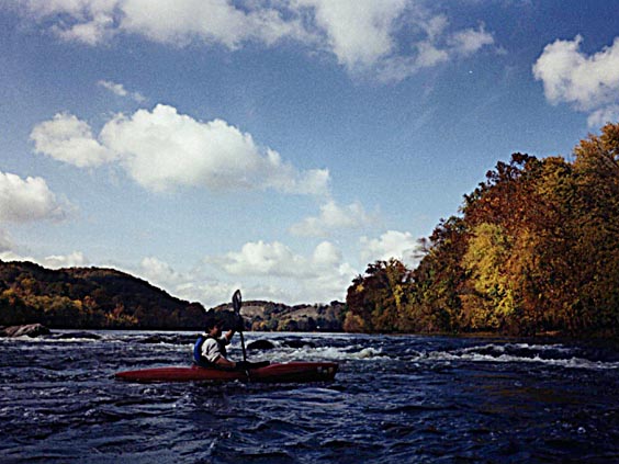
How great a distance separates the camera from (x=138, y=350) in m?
23.3

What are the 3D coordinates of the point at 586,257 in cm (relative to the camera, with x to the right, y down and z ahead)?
(1415, 129, 2638)

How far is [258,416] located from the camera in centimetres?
795

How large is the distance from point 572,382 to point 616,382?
885mm

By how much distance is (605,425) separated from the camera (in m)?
7.00

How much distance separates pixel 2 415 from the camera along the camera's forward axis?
25.2 feet

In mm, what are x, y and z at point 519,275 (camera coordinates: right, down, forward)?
(11910, 2492, 29293)

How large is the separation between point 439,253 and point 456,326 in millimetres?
8172

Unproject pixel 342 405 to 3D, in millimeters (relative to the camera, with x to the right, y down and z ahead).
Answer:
(576, 2984, 8903)

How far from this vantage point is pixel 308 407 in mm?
8726

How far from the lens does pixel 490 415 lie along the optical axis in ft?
25.8

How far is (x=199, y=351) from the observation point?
11416 millimetres

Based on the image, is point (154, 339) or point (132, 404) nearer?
point (132, 404)

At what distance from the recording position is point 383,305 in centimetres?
6305

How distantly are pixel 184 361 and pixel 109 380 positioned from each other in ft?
19.2

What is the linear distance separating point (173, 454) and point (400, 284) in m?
56.8

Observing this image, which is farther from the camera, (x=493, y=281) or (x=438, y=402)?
(x=493, y=281)

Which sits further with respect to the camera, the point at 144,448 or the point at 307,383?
the point at 307,383

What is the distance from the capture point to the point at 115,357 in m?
19.0

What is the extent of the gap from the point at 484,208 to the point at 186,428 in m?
40.0

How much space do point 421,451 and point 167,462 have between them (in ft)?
9.07

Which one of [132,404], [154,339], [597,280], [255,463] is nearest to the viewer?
[255,463]

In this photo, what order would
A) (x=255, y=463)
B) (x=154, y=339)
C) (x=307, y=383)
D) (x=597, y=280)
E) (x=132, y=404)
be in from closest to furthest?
(x=255, y=463) < (x=132, y=404) < (x=307, y=383) < (x=597, y=280) < (x=154, y=339)
